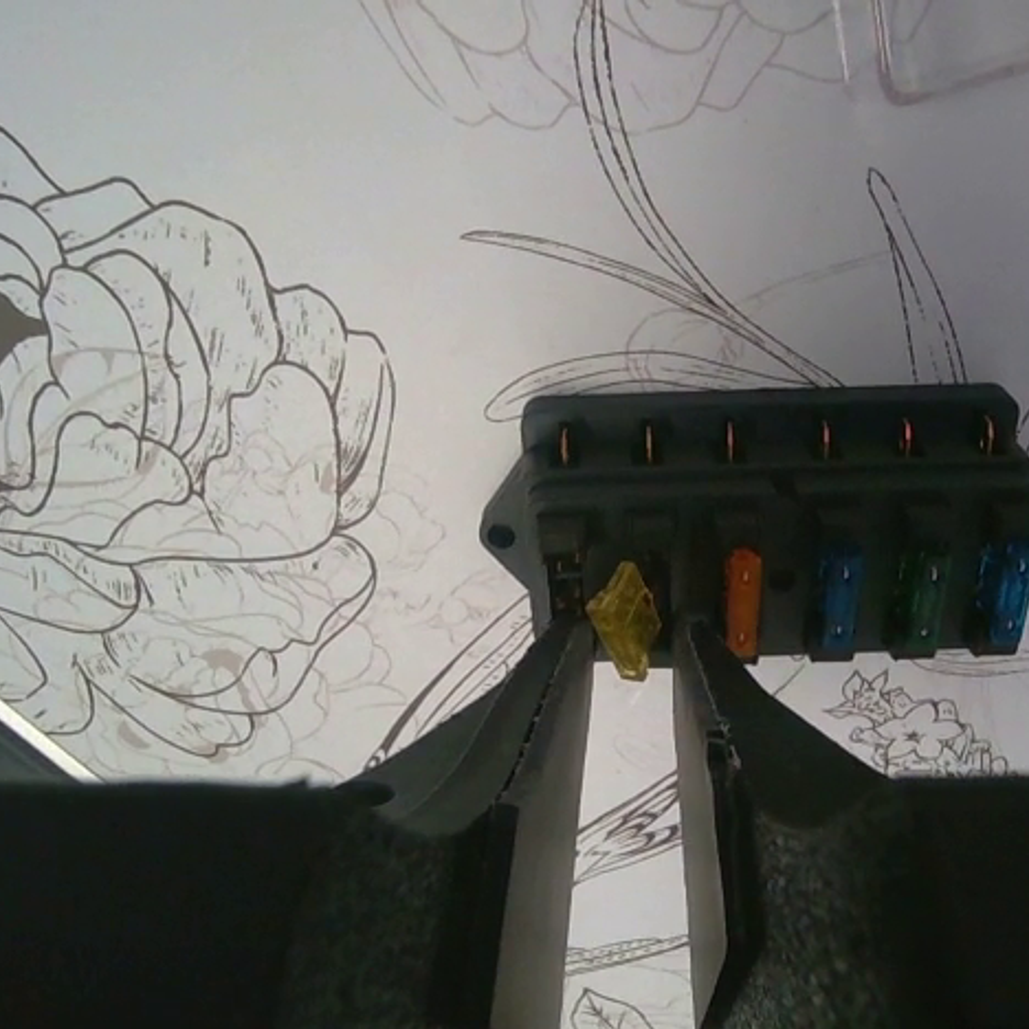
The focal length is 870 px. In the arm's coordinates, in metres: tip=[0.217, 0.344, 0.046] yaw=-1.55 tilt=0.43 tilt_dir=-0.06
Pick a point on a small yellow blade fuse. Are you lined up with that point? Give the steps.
Small yellow blade fuse: at (625, 621)
Spot straight below the gripper: (611, 637)
Offset right in the picture ≈ 0.002 m
Offset up in the picture ≈ 0.004 m
Picture right, in the arm's axes = (cos(yaw), sin(yaw)) = (cos(-1.55), sin(-1.55)) = (0.021, -1.000)
Picture up, in the arm's axes = (-sin(yaw), cos(yaw)) = (1.000, 0.021)
Move = offset right × picture right + offset up × picture up = 0.002 × (0.021, -1.000) + 0.004 × (1.000, 0.021) = (0.004, -0.002) m
Goal = tip + move = (0.217, 0.344) + (0.004, -0.002) = (0.221, 0.342) m
Distance to move = √(0.004² + (-0.002)²) = 0.004 m
Lined up (within 0.02 m)? 0.004 < 0.02, so yes
